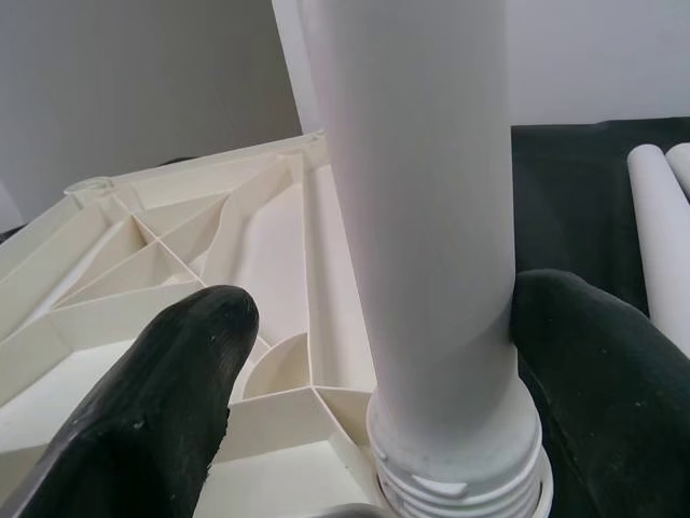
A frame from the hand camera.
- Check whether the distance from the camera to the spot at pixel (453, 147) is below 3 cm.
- Nope.
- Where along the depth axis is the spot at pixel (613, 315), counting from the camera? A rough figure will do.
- About 7 cm.
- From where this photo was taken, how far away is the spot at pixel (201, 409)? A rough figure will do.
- About 7 cm.
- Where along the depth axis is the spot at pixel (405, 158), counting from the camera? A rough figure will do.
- About 7 cm.
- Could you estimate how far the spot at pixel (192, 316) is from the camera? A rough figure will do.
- About 8 cm.
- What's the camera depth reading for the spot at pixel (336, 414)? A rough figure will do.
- About 14 cm.
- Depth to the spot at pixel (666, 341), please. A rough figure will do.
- About 7 cm.
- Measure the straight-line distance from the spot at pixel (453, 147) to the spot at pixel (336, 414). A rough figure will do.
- About 10 cm.
